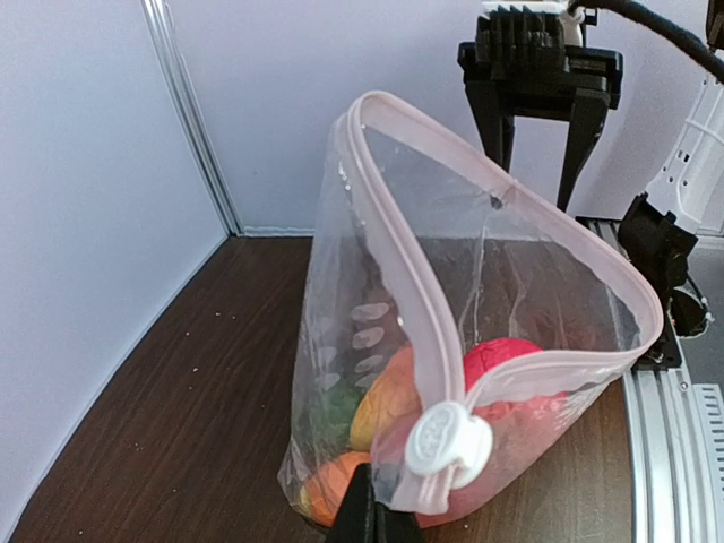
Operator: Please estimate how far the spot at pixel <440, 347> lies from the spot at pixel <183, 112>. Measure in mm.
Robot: 766 millimeters.
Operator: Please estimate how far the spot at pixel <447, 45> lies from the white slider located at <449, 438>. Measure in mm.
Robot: 572 millimeters.
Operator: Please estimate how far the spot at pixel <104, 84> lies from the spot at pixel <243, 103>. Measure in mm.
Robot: 262 millimeters.
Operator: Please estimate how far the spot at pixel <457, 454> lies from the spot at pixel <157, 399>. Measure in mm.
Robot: 514 millimeters.
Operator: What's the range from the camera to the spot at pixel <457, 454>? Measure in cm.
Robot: 6.4 centimeters.
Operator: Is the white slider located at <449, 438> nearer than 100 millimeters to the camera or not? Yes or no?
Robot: Yes.
